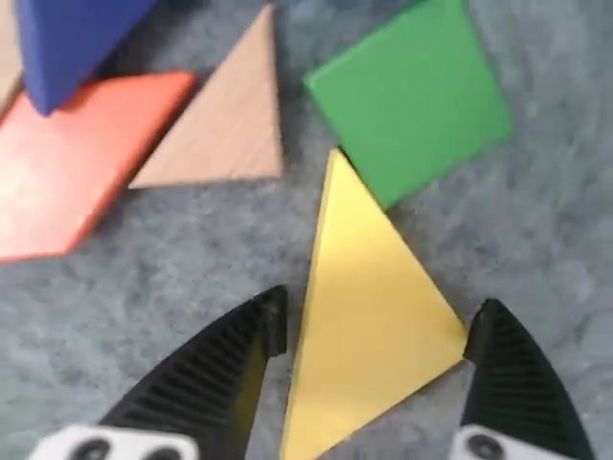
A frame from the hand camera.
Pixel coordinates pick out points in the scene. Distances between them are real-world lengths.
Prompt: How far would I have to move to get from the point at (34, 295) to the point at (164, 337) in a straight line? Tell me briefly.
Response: Best guess: 1.3 in.

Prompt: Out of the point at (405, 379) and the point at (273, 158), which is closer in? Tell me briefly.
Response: Looks like the point at (273, 158).

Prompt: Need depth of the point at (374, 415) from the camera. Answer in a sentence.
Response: I'd say 4.8 in.

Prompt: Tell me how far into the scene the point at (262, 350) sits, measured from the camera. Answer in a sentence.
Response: The depth is 4.2 in.

